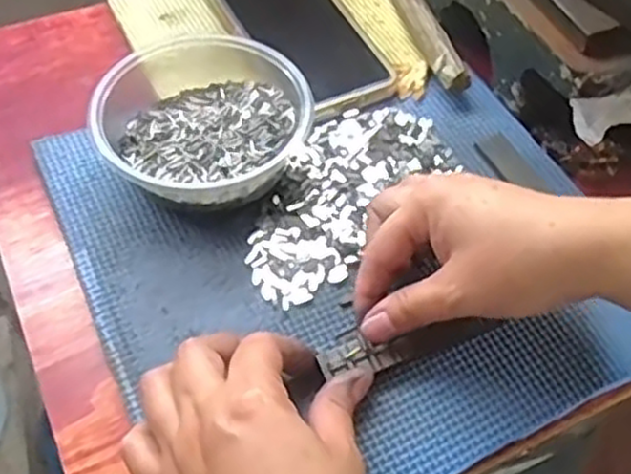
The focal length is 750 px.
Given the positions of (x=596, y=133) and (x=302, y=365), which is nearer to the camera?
(x=302, y=365)

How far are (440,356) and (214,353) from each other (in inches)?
4.41

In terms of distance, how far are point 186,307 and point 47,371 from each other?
0.235 feet

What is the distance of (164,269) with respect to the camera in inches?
15.67

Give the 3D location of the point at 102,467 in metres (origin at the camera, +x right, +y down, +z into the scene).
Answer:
(-0.096, 0.104, 0.346)

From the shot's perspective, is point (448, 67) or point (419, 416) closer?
point (419, 416)

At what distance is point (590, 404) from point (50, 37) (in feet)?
1.364

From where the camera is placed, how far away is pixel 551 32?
1.356 feet

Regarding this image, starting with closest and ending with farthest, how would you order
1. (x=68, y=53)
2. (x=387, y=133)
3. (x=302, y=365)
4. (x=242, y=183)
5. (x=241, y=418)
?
(x=241, y=418) < (x=302, y=365) < (x=242, y=183) < (x=387, y=133) < (x=68, y=53)

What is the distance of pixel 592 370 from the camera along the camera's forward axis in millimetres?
366

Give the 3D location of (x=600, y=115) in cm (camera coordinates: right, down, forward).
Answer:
(17.0, -7.2, 43.6)

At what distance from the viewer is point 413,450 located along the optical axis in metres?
0.341

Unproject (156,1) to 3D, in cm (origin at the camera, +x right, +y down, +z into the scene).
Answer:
(-11.1, -16.5, 53.2)

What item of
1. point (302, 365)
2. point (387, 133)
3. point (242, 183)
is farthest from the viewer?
point (387, 133)

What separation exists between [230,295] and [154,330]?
1.62 inches

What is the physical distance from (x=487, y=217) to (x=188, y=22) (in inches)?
11.52

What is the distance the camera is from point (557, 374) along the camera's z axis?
0.365 meters

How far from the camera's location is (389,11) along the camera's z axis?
1.732 ft

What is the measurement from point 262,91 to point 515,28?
0.503 ft

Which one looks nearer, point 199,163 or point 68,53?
point 199,163

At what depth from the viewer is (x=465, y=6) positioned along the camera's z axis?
1.561 ft

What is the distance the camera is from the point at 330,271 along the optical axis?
39.4cm

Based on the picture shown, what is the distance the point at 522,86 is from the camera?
1.479ft
